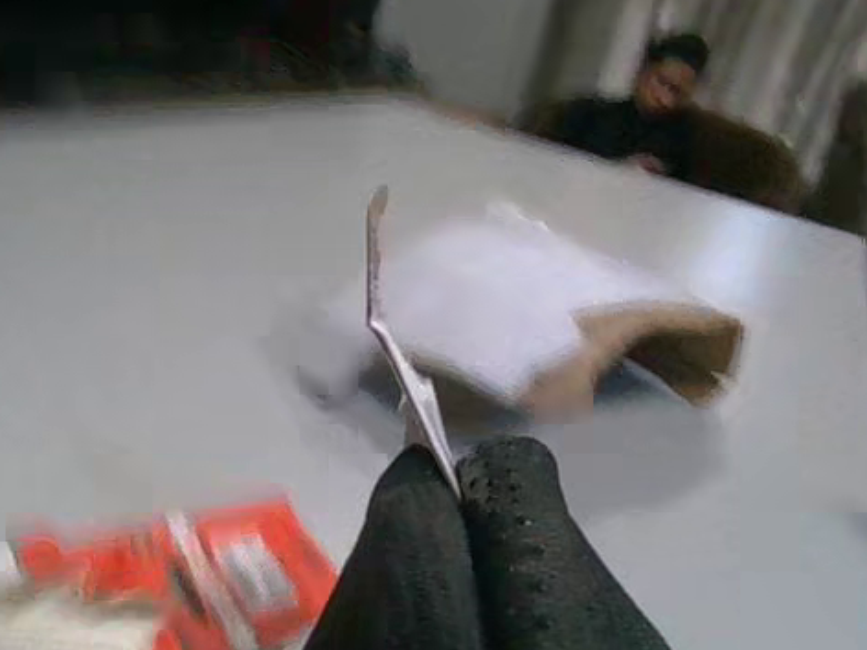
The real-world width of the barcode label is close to 1.8 centimeters.
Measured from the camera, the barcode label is 24.9 centimeters away.
